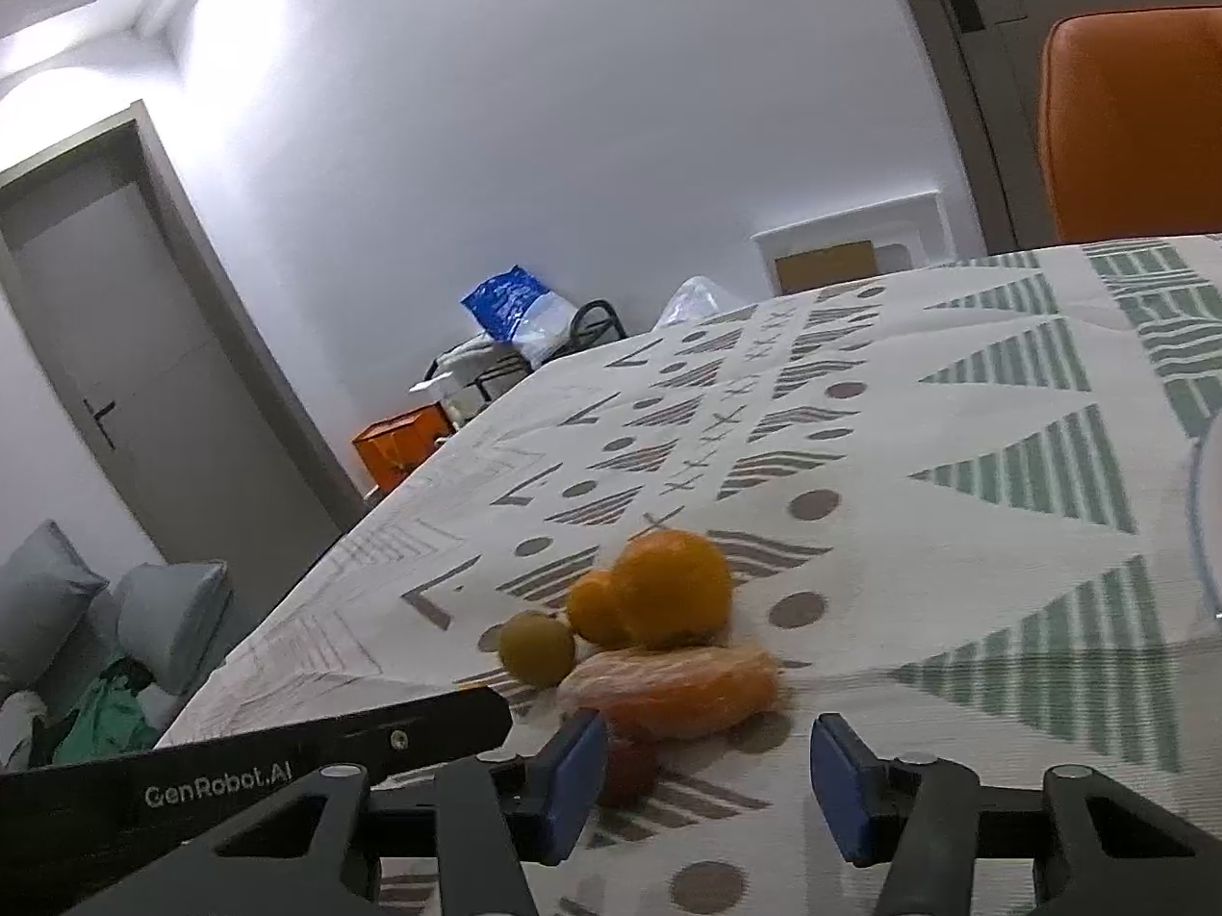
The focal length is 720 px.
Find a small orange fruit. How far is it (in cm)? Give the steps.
Pixel: (673, 580)
Edge pixels: (615, 598), (731, 576)
Size in pixels = sqrt((731 - 615)**2 + (598 - 576)**2) = 118 px
Actual size ~ 3.6 cm
Distance from the camera = focal length * actual size / size in pixels = 720 * 3.6 / 118 = 22.0 cm
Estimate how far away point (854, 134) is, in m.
1.369
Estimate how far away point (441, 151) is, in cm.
170.7
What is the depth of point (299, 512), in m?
2.478
